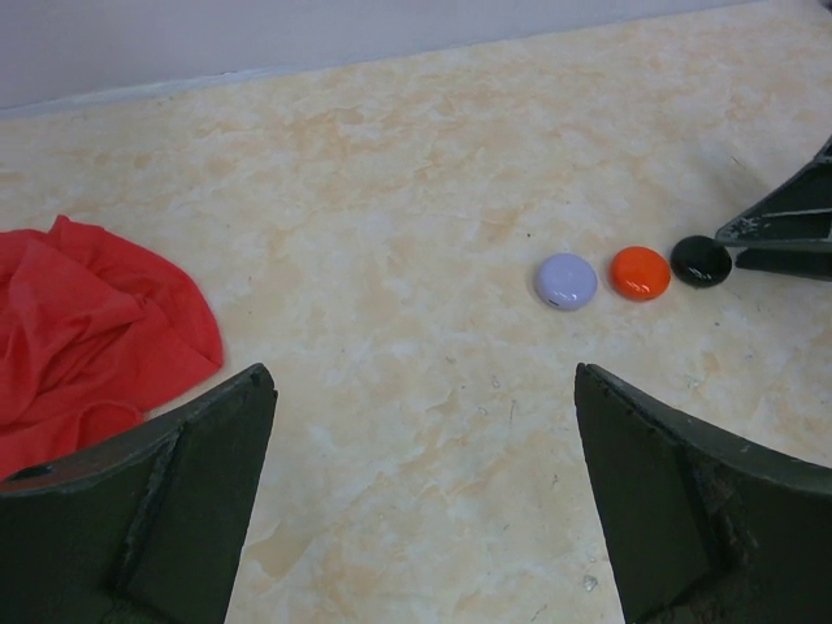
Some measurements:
| the lilac round disc at pixel (564, 280) horizontal side vs hand | Right |
| lateral gap from the jaws to the orange disc at pixel (640, 272) | 17.5 cm to the right |
| forward distance from fingertips along the gripper's axis to the orange disc at pixel (640, 272) | 21.3 cm |
| the lilac round disc at pixel (564, 280) depth along approach from fingertips | 20.3 cm |
